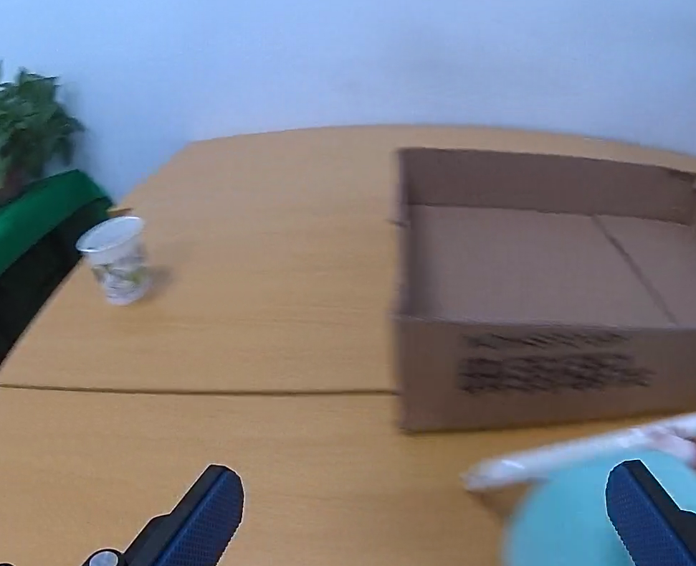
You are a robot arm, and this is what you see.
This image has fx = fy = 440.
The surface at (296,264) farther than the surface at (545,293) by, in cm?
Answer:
8.1cm
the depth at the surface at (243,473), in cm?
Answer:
25.4cm
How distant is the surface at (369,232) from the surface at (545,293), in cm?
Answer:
20.9cm
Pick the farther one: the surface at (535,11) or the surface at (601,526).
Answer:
the surface at (535,11)
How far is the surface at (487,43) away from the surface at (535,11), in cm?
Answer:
13.6cm
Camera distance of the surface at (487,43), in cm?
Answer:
81.2cm
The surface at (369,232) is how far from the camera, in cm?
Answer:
49.7cm
